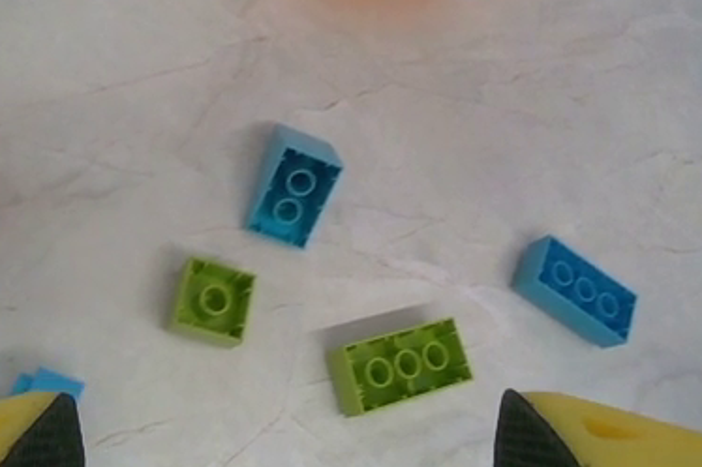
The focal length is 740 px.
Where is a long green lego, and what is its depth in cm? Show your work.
Location: (380, 372)
Endpoints: (389, 334), (407, 397)
Size in pixels = √((407 - 389)² + (397 - 334)²) = 66 px
Physical size ≈ 3.0 cm
Distance from the camera = focal length × physical size / size in pixels = 740 × 3.0 / 66 = 33.6 cm
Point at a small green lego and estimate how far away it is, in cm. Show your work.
Location: (216, 291)
Endpoints: (203, 341), (224, 265)
Size in pixels = √((224 - 203)² + (341 - 265)²) = 79 px
Physical size ≈ 3.4 cm
Distance from the camera = focal length × physical size / size in pixels = 740 × 3.4 / 79 = 31.8 cm
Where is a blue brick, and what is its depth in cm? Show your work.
Location: (554, 278)
Endpoints: (522, 256), (630, 329)
Size in pixels = √((630 - 522)² + (329 - 256)²) = 130 px
Physical size ≈ 7.0 cm
Distance from the camera = focal length × physical size / size in pixels = 740 × 7.0 / 130 = 39.8 cm
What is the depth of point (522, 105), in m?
0.467
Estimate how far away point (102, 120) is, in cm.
35.9
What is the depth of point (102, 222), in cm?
33.9
